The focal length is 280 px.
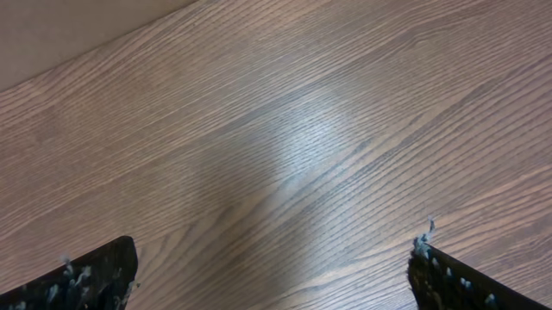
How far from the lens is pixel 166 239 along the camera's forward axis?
337 mm

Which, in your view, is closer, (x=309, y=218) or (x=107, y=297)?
(x=107, y=297)

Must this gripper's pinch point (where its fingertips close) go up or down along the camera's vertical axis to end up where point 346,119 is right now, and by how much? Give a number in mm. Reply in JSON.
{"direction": "up", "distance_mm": 78}

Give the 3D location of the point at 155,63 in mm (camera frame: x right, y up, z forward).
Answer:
(-153, 117, 353)

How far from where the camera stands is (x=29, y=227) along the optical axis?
0.34 meters

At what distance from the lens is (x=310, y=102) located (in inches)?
13.60

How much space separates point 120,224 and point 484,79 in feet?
1.58

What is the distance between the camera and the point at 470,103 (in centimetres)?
34.1

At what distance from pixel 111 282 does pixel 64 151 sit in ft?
1.14

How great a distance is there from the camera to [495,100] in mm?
340

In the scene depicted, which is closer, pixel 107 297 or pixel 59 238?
pixel 107 297

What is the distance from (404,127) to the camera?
340 millimetres

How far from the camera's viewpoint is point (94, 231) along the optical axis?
1.113ft

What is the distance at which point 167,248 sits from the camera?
0.34 metres

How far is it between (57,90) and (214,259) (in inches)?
11.50

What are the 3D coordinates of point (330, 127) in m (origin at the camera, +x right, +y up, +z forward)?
(0.066, 0.035, 0.343)

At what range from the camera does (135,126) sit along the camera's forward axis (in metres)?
0.35

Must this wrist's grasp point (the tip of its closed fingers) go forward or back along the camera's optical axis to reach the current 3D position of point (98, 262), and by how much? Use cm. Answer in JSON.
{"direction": "back", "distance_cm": 1.9}

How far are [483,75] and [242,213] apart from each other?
1.119 feet

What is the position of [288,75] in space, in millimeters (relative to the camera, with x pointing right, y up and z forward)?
(14, 100, 349)

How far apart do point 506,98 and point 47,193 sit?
0.58 meters

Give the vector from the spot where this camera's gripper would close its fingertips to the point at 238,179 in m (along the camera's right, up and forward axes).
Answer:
(-0.045, 0.004, 0.245)

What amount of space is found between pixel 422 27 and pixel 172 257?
0.42 metres

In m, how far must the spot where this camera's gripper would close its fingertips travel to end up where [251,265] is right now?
0.26

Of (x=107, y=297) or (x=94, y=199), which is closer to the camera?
(x=107, y=297)
